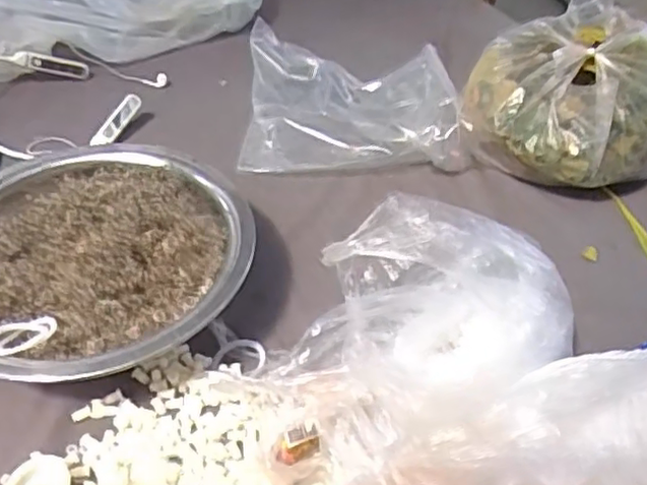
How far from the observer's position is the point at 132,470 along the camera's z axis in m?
0.561

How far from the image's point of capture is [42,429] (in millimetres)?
581

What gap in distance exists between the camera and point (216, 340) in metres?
0.660

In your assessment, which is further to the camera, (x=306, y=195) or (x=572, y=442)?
(x=306, y=195)

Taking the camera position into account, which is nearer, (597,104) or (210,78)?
(597,104)

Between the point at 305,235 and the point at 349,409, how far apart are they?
33.9cm

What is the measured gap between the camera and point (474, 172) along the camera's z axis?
2.906 feet

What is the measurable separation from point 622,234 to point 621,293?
0.356ft

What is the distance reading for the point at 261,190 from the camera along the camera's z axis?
837mm

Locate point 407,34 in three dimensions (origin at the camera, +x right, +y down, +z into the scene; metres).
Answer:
(0.143, -0.352, 1.134)

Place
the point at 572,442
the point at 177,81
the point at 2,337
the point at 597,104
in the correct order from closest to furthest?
the point at 572,442, the point at 2,337, the point at 597,104, the point at 177,81

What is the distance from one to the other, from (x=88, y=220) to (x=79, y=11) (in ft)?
1.582

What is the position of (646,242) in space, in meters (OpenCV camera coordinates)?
(0.406, 0.000, 0.831)

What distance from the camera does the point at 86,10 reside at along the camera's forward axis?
3.416 ft

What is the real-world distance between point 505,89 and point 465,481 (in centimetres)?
55.7

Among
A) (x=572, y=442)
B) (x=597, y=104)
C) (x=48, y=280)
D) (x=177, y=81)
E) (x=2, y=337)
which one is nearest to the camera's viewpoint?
(x=572, y=442)

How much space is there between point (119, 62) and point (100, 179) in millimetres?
359

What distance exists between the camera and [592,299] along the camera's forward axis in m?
0.750

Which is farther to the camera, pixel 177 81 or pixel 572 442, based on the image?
pixel 177 81

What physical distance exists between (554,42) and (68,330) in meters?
0.680

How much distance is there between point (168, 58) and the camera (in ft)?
3.232

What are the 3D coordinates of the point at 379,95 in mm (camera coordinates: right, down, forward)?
(80, -211, 960)

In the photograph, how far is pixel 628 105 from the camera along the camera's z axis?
825mm
